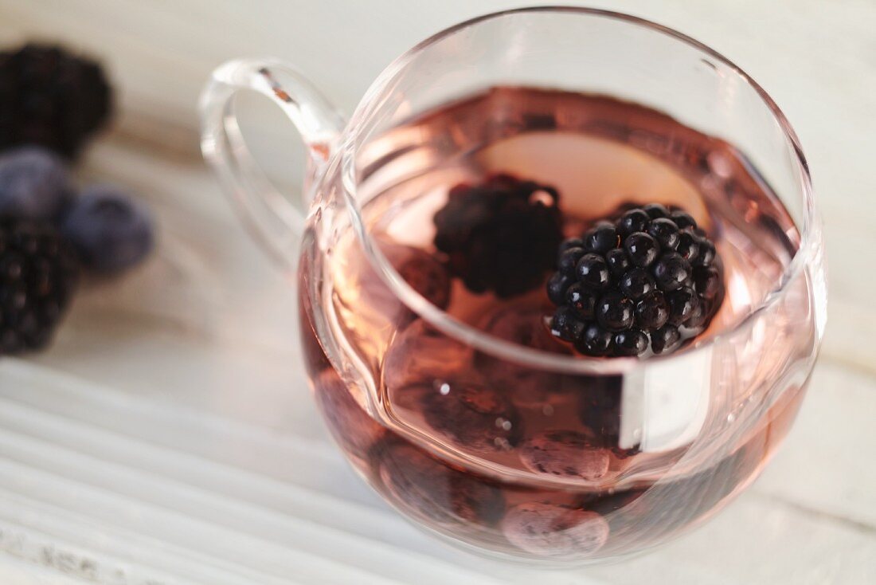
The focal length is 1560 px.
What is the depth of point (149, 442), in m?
0.238
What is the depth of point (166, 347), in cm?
25.3
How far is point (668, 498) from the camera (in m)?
0.199
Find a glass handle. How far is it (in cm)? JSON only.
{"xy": [240, 160], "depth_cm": 25.3}
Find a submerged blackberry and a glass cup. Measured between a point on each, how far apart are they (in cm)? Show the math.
Submerged blackberry: pixel (635, 284), depth ≈ 20.6 cm
Glass cup: pixel (499, 385), depth ≈ 19.0 cm
Gap across the image ≈ 2.2 cm
Depth gap = 20.6 − 19.0 = 1.6 cm
Total distance = √(gap across the image² + depth gap²) = √(2.2² + 1.6²) = 2.7 cm
